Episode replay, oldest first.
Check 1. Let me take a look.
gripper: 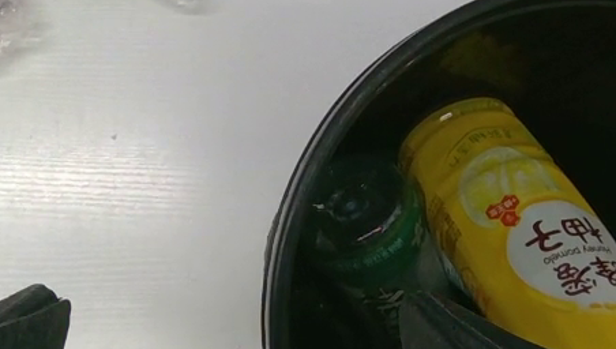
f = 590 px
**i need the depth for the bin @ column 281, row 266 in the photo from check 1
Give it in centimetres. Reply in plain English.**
Approximately 19 centimeters.

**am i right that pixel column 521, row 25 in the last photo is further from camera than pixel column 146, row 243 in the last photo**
No.

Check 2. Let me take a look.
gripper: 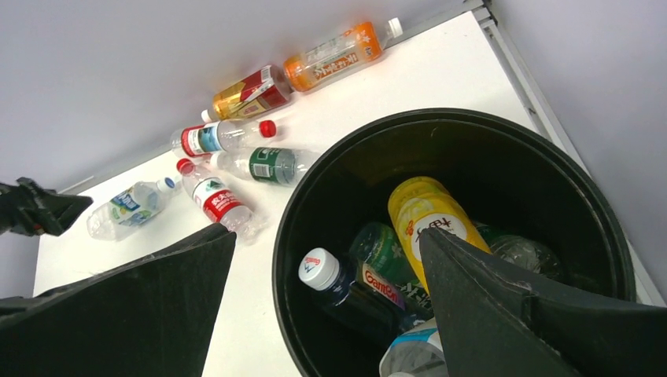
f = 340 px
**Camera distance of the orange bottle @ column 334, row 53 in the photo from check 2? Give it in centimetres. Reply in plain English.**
Close to 59 centimeters.

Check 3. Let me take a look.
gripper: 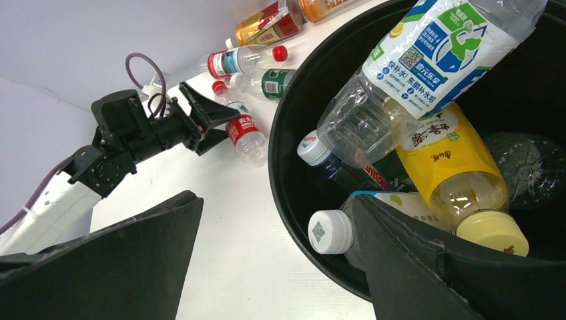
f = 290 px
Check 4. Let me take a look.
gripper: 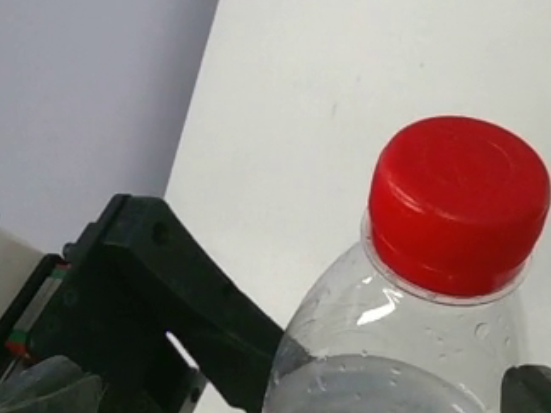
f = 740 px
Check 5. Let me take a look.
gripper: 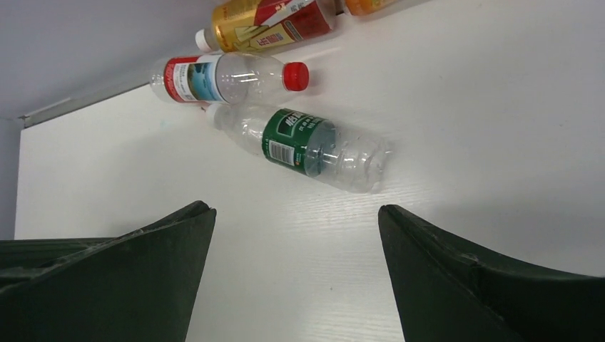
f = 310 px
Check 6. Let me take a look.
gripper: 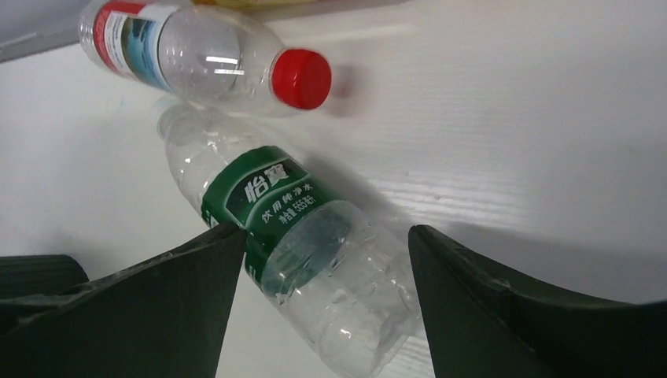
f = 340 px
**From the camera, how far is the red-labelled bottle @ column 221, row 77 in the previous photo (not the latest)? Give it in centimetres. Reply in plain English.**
The depth is 36 centimeters.

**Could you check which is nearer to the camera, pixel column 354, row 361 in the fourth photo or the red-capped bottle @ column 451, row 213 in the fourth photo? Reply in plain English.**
The red-capped bottle @ column 451, row 213 in the fourth photo is the nearer one.

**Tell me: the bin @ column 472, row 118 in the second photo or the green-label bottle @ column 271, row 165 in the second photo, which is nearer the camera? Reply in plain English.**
Closer: the bin

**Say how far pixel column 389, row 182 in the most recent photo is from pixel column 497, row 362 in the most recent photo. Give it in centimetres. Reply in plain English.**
Approximately 13 centimeters.

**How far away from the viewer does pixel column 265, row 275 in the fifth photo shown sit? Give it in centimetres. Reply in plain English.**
I'd say 38 centimeters.

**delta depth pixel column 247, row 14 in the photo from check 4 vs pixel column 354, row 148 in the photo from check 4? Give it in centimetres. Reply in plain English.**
Close to 20 centimeters.

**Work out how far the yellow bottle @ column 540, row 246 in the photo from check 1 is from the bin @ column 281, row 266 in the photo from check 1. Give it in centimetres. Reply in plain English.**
Roughly 12 centimeters.

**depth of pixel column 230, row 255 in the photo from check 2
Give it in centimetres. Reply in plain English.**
Pixel column 230, row 255 in the photo from check 2 sits about 15 centimeters away.

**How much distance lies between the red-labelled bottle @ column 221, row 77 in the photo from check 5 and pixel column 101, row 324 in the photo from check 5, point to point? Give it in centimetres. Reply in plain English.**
That's roughly 33 centimeters.

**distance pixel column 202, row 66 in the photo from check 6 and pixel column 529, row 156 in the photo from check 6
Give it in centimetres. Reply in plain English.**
I get 19 centimeters.

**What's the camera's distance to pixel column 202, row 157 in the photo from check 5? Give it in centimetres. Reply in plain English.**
I'd estimate 44 centimeters.

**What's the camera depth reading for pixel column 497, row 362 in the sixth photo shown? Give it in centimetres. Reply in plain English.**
Maybe 7 centimeters.

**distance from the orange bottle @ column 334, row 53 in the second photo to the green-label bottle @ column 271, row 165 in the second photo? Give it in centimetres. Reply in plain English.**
It comes to 23 centimeters.

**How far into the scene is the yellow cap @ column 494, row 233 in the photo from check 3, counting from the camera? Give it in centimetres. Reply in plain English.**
Roughly 15 centimeters from the viewpoint.

